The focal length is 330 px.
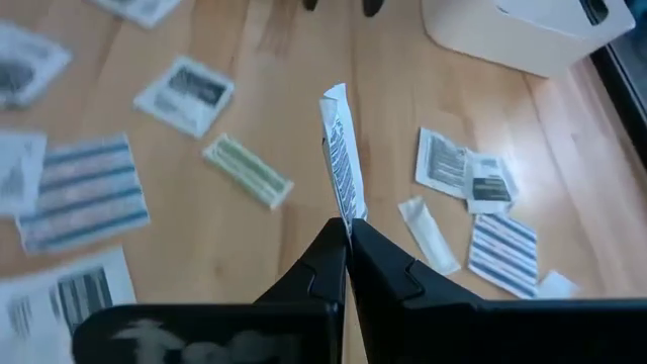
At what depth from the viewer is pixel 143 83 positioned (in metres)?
0.225

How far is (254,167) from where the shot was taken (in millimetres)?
223

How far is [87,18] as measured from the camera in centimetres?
23.4

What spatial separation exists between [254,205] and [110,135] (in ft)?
0.323

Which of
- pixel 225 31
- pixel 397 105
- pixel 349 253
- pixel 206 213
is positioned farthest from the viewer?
pixel 397 105

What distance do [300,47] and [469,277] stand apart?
22.9cm

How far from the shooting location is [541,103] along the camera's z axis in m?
0.359

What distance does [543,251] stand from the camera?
0.879ft

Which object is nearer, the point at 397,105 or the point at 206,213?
the point at 206,213

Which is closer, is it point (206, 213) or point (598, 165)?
point (206, 213)

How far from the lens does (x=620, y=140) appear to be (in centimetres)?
37.4

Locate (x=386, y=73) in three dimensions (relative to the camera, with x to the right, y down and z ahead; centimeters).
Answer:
(5.9, -9.9, 30.4)

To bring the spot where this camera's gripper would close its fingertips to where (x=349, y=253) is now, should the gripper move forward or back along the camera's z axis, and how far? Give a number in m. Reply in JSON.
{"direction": "back", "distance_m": 0.020}

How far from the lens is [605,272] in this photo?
0.278m

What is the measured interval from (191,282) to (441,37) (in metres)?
0.323

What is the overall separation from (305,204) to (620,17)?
37.9 cm

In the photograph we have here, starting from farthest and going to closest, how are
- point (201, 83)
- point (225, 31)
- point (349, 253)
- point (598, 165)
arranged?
1. point (598, 165)
2. point (225, 31)
3. point (201, 83)
4. point (349, 253)

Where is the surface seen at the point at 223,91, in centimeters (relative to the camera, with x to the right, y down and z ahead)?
(-7.2, -6.6, 24.2)

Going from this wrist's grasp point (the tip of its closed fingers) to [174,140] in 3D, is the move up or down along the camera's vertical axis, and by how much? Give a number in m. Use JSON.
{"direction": "up", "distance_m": 0.045}

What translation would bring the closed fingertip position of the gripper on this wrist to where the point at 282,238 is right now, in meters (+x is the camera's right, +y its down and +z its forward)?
(-0.036, 0.018, 0.099)

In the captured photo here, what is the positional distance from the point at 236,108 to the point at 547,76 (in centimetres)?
36.1

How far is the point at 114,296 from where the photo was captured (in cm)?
16.8

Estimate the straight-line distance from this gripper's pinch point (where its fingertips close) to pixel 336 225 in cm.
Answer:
1.3

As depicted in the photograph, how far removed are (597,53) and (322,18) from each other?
0.385 metres

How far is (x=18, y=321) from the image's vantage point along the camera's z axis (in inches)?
5.98

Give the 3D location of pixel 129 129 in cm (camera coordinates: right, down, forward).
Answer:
(-12.3, -3.2, 20.9)

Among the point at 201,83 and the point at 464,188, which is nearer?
the point at 201,83
